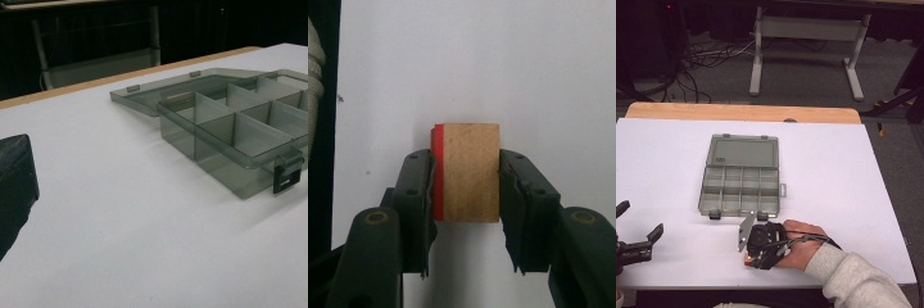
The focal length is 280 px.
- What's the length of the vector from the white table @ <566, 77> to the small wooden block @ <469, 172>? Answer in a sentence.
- In the real scene, the white table @ <566, 77> and the small wooden block @ <469, 172> are separated by 6.9 centimeters, point to point.
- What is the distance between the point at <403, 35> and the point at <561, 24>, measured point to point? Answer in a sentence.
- The distance from the point at <403, 35> to the point at <561, 24> is 6.8 centimeters.
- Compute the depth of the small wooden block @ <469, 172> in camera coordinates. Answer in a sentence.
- The camera is separated from the small wooden block @ <469, 172> by 8.3 centimeters.
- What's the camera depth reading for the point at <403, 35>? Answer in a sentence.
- The point at <403, 35> has a depth from the camera of 11.9 centimeters.
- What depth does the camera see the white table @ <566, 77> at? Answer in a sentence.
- The scene depth at the white table @ <566, 77> is 12.2 centimeters.
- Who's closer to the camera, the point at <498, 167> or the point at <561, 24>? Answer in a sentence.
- In the depth comparison of the point at <498, 167> and the point at <561, 24>, the closer one is the point at <498, 167>.
